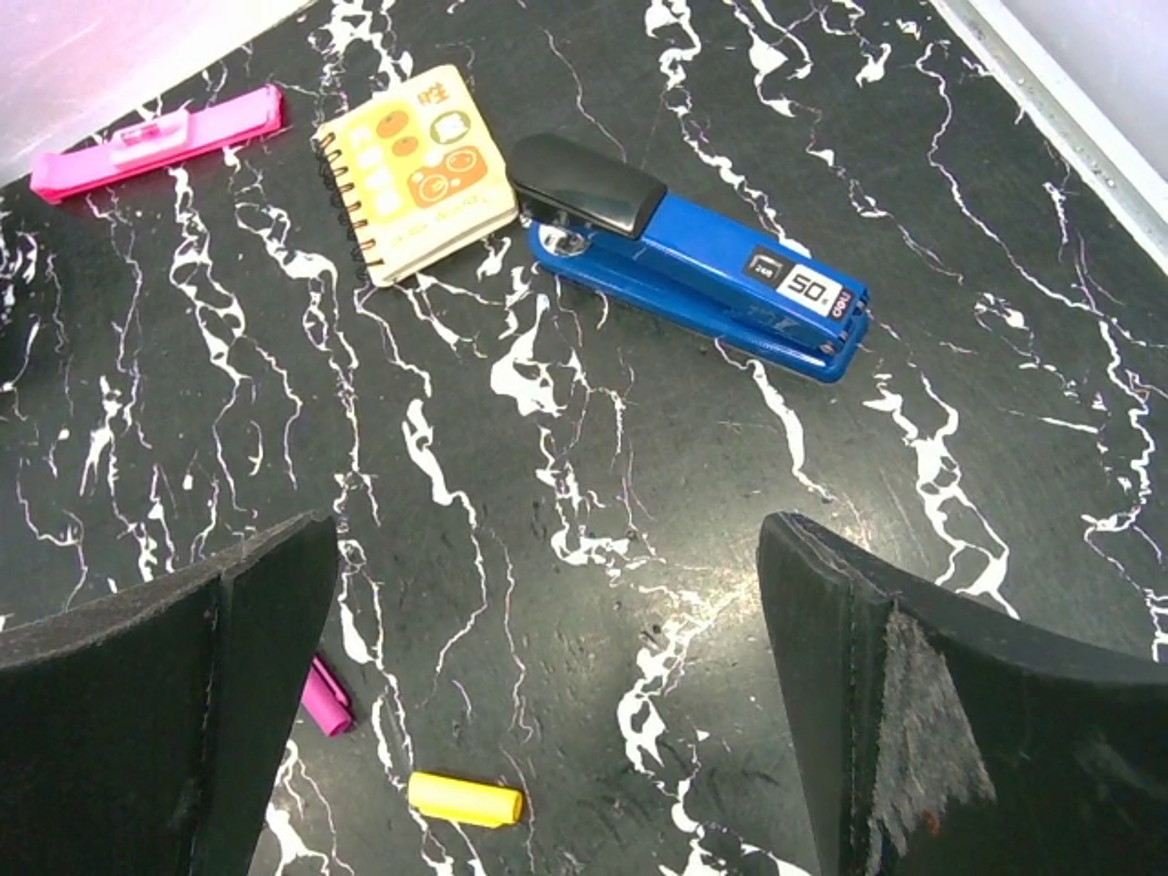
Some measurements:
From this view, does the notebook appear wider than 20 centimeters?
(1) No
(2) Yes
1
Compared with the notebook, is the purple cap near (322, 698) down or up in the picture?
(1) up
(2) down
2
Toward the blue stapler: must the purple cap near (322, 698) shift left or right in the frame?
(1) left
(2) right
2
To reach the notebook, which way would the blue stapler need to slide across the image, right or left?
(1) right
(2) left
2
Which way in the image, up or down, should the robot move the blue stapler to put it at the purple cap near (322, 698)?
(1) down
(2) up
1
